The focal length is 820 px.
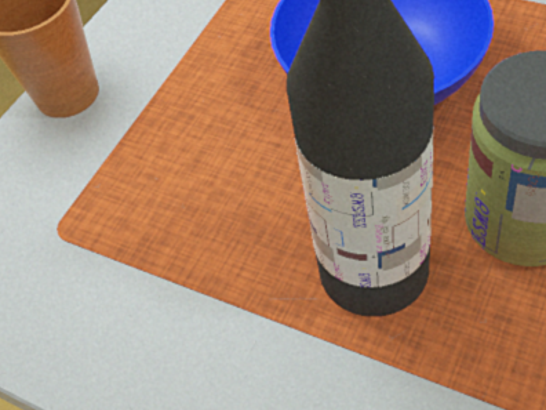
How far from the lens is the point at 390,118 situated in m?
0.391

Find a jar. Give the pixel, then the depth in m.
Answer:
[537,155], 0.455 m

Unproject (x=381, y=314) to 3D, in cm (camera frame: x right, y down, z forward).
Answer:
(7.1, 7.2, 54.1)

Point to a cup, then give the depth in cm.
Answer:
(44, 47), 61.9 cm

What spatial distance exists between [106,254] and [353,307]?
0.187 metres

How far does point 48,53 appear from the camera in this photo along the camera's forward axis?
0.626m

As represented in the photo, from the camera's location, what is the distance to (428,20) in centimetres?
67.9

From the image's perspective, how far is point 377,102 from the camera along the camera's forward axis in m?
0.386

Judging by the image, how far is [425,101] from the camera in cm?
40.0

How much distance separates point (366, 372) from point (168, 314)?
14.1 centimetres

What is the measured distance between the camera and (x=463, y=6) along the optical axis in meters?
0.653

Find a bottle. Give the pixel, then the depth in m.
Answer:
(361, 106), 0.386 m

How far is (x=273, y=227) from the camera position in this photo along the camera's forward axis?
597 millimetres

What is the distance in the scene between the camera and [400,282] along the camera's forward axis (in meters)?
0.514

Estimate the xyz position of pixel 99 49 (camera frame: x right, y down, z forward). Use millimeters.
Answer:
(-154, -139, 736)
